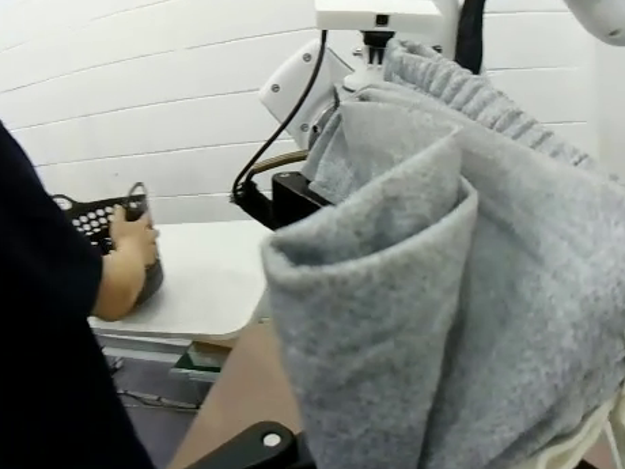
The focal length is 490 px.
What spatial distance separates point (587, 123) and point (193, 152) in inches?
55.67

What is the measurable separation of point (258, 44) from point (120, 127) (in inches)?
24.98

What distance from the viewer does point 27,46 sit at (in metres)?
1.700

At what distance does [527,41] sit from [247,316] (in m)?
1.258

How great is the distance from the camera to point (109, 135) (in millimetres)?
1782

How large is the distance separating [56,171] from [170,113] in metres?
0.633

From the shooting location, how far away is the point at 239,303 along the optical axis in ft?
3.204

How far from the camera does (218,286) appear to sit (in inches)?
41.58

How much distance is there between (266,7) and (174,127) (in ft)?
1.795

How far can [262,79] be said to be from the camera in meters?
1.611

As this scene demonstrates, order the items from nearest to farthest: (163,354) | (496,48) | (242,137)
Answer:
(496,48), (242,137), (163,354)

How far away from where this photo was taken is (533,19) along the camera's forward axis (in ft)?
4.596

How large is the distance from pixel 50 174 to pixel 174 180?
624 millimetres

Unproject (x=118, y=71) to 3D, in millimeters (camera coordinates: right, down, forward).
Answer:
(-730, -609, 1682)

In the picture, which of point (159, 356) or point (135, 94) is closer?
point (135, 94)

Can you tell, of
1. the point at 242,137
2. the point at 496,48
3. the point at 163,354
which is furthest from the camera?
the point at 163,354

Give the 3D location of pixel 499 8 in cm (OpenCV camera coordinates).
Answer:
(61.6, -73.0, 140.9)

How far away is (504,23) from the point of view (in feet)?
4.680

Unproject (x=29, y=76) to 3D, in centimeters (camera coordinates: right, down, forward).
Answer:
(-119.2, -65.1, 175.1)

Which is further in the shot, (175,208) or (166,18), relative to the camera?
(175,208)

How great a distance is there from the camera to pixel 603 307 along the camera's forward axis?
0.208ft

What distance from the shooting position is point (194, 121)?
1.698 metres

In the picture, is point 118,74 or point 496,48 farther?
point 118,74
